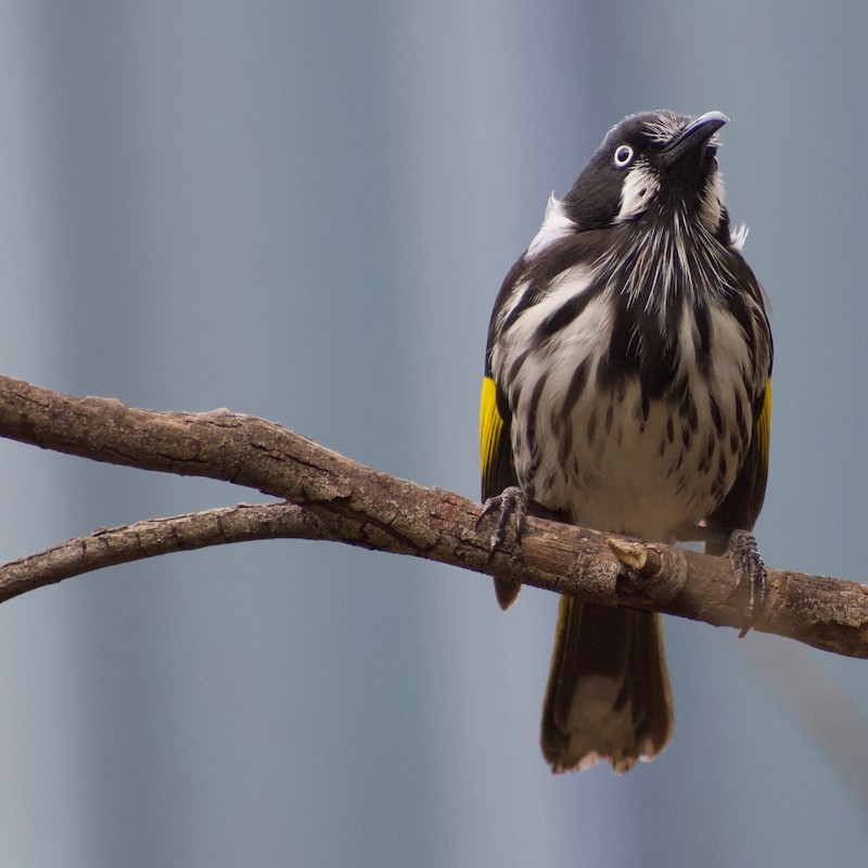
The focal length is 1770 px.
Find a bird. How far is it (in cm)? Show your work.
Location: (630, 406)
Endpoints: (599, 761), (651, 115)
Size in the image = sqrt((651 - 599)**2 + (761 - 115)**2) = 648 px
Actual size ~ 15.5 cm
Depth = focal length * actual size / size in the image = 1770 * 15.5 / 648 = 42.3 cm
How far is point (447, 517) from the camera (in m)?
0.344
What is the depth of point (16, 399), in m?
0.317
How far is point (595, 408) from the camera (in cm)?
40.8
